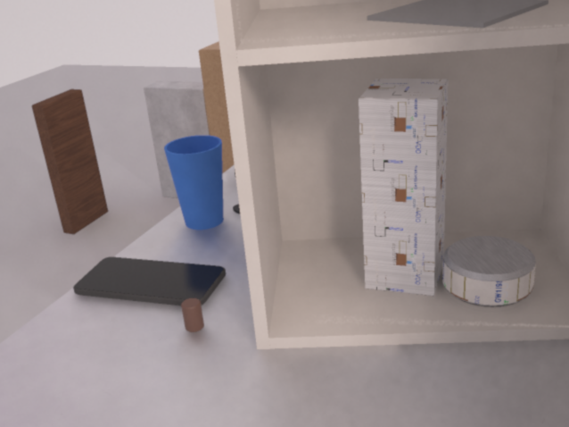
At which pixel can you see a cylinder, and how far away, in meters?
(193, 314), 0.643 meters

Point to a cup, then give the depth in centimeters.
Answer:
[198,179], 82.2 centimeters

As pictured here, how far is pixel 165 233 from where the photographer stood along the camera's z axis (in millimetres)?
857

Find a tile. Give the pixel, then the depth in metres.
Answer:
[459,11], 0.556 metres

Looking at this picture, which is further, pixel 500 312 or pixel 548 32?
pixel 500 312

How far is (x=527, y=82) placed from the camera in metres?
0.69

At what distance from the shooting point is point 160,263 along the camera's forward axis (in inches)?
30.29

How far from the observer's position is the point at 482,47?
1.620 ft

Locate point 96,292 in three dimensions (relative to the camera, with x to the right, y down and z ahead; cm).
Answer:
(-20.0, 8.4, 72.4)

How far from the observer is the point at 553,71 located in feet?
2.25

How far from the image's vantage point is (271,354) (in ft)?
2.00

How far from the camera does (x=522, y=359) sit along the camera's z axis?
0.57 m

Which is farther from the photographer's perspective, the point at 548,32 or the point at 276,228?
the point at 276,228

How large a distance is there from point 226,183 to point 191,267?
0.26m

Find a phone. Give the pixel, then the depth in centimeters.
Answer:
[150, 280], 73.4 centimeters

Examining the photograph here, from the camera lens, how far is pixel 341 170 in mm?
745

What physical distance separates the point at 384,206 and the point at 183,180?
293 millimetres

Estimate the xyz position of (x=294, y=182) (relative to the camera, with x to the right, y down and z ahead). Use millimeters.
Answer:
(11, -34, 755)

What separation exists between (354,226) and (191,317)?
228 mm

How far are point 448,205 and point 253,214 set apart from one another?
28.4 centimetres
